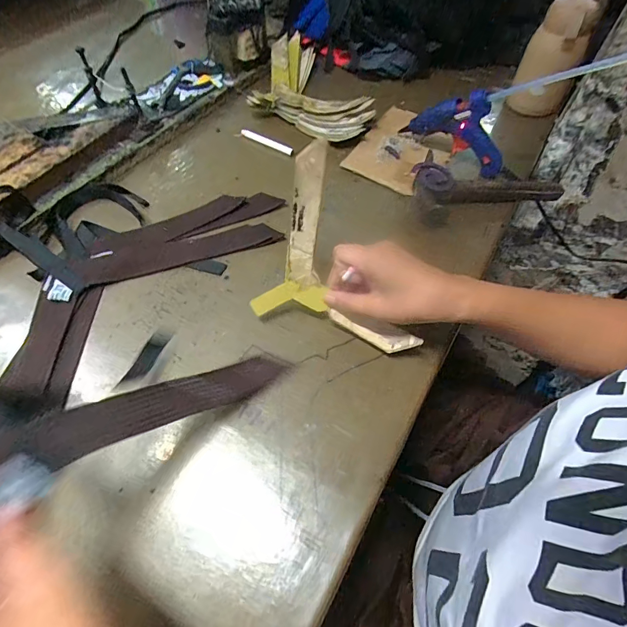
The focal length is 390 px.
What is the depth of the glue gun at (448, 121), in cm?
49.9
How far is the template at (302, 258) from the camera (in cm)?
36.6
